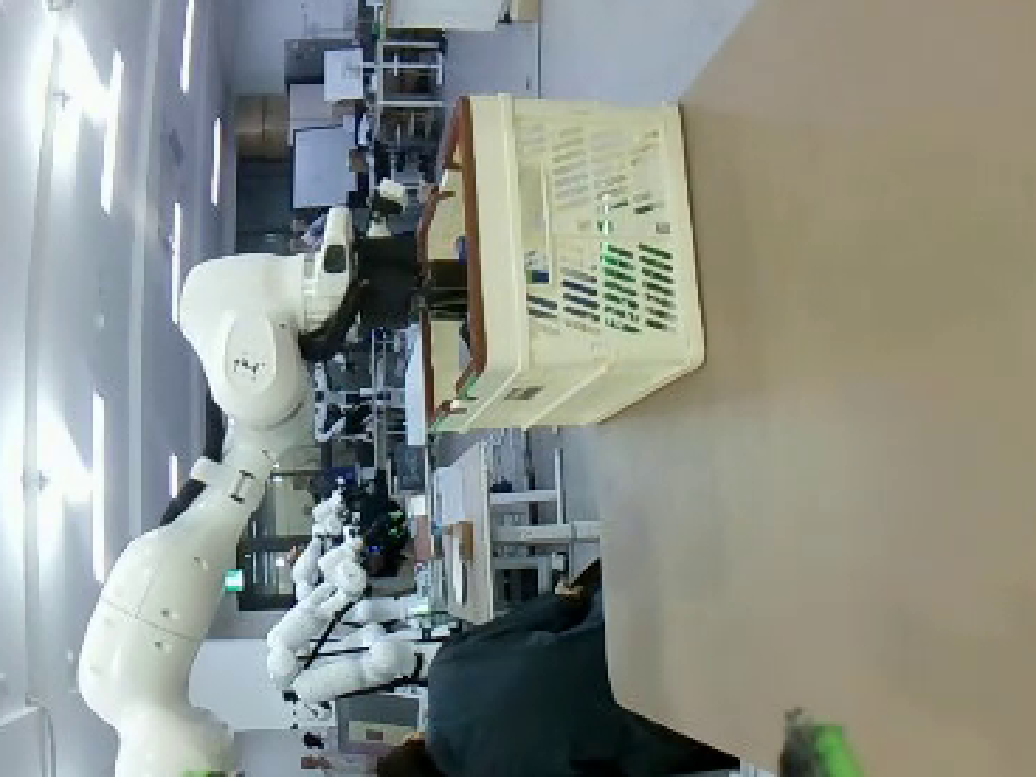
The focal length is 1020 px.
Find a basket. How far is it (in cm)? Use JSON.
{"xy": [586, 305], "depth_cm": 85.5}
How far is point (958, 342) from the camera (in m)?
0.516
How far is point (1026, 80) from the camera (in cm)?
43.2
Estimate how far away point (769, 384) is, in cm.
75.4
